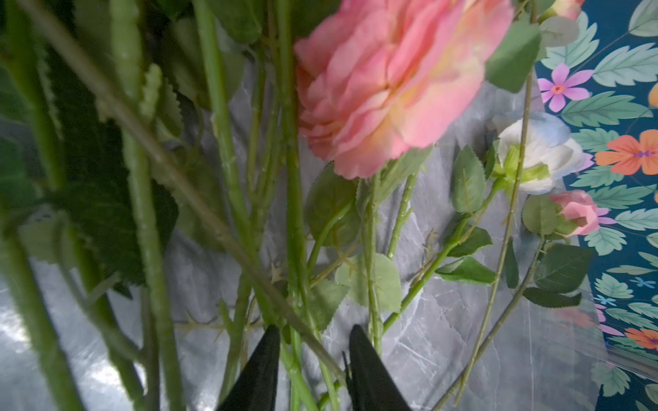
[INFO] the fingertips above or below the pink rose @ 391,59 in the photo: below
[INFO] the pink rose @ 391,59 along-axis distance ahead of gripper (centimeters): 1.2
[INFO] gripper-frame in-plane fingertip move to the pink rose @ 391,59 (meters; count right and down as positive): 0.020, -0.094
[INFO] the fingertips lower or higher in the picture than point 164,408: higher
